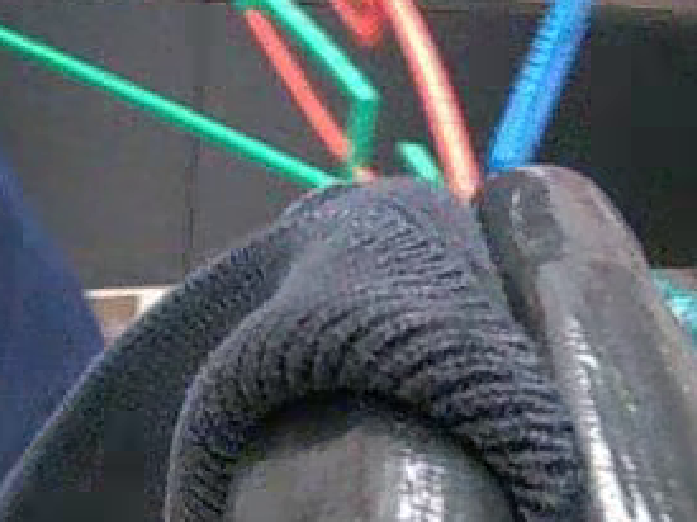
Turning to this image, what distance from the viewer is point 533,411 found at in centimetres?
5.8

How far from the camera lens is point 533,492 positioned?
0.057 m

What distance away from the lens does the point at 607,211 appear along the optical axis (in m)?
0.088

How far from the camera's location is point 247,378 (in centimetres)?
6.1

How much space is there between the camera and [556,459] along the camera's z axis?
5.8cm

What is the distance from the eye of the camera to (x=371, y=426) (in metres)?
0.057

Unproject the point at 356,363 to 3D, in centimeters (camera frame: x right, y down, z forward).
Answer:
(0.0, 0.6, 5.8)

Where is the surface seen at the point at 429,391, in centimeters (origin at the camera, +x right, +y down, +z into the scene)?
(0.5, 0.7, 5.7)

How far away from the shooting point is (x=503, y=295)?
7.0 centimetres

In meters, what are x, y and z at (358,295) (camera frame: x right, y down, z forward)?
(0.001, 0.002, 0.060)

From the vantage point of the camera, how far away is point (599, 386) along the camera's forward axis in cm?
6.3

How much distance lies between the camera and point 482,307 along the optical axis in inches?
2.46
